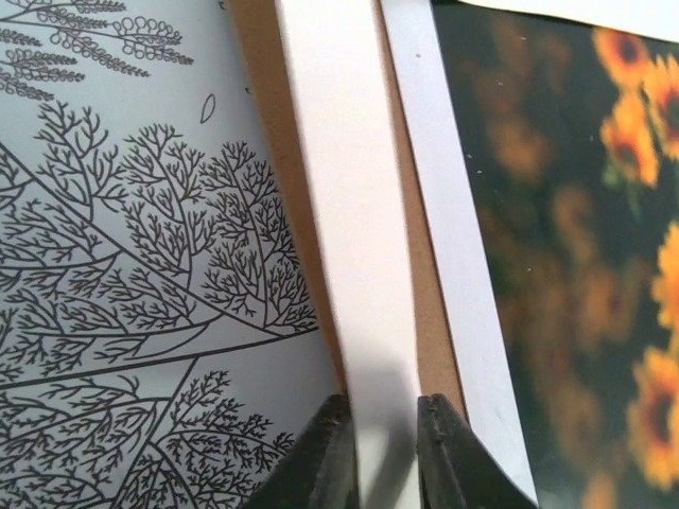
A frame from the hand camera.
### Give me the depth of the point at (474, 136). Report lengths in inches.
5.0 in

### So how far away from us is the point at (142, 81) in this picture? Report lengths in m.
0.099 m

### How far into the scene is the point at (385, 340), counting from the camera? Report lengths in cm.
10.6 cm

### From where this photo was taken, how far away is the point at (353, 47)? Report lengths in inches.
4.5 in

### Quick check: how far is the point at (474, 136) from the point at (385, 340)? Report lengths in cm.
6.3 cm

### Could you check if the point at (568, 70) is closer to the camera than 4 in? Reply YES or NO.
NO

